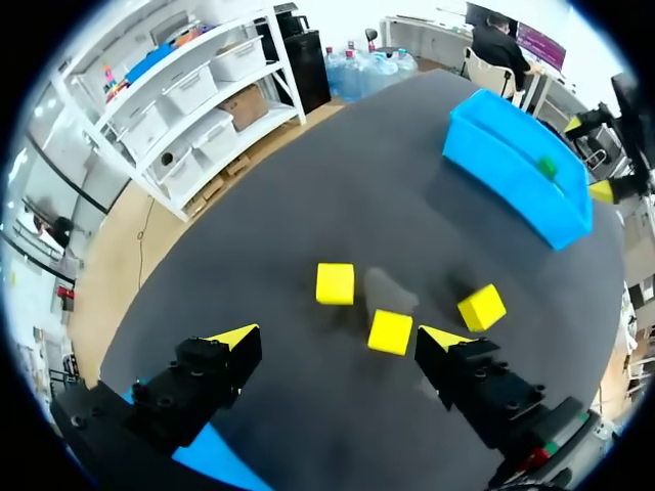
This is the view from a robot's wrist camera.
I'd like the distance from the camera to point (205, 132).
About 95.2 centimeters
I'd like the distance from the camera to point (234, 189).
About 27.2 centimeters
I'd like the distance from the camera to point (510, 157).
About 16.5 centimeters
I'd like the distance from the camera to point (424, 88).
About 34.2 centimeters
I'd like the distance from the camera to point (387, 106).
About 31.3 centimeters
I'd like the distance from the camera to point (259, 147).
About 137.4 centimeters
